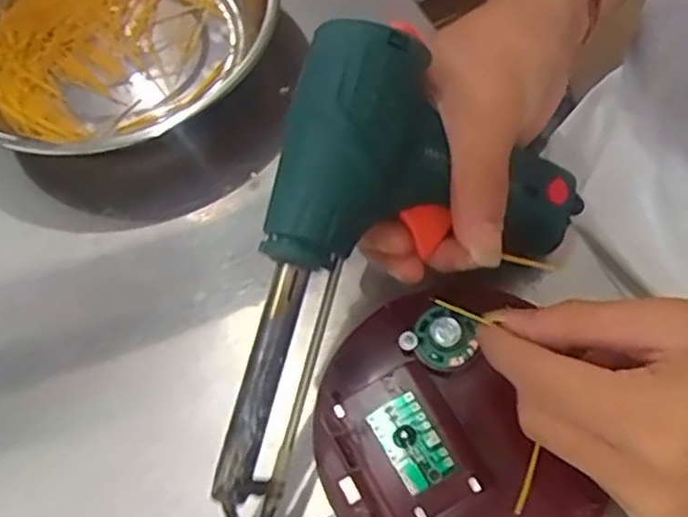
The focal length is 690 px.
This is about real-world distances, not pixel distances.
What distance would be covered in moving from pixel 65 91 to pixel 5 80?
0.03 meters

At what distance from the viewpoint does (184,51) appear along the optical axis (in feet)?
1.33

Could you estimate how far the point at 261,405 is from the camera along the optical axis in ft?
0.78

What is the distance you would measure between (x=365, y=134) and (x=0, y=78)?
263 millimetres

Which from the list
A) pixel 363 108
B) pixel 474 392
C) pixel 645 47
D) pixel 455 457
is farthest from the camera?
pixel 645 47

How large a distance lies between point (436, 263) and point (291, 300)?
69mm

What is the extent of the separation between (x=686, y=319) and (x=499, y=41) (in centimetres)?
12.7

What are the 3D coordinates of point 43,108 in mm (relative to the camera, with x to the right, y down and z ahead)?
(-168, -84, 389)

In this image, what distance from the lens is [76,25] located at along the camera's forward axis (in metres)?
0.41

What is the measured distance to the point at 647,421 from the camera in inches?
7.77

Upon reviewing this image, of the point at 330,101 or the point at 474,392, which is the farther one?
the point at 474,392

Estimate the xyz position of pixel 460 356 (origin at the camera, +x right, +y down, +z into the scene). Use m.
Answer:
(0.051, 0.042, 0.294)

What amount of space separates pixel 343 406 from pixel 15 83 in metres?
0.27

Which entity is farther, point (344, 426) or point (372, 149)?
point (344, 426)

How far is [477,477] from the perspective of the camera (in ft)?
0.87

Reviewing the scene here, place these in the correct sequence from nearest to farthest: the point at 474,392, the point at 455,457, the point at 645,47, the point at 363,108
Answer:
1. the point at 363,108
2. the point at 455,457
3. the point at 474,392
4. the point at 645,47

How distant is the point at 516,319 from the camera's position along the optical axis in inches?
10.02

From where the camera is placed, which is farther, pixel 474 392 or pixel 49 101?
pixel 49 101

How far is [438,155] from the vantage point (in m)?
0.27

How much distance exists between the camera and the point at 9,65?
1.308 ft

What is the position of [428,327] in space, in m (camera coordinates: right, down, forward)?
(0.038, 0.031, 0.304)

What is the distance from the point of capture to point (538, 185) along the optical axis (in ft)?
1.00

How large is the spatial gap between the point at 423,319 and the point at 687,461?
0.13 metres
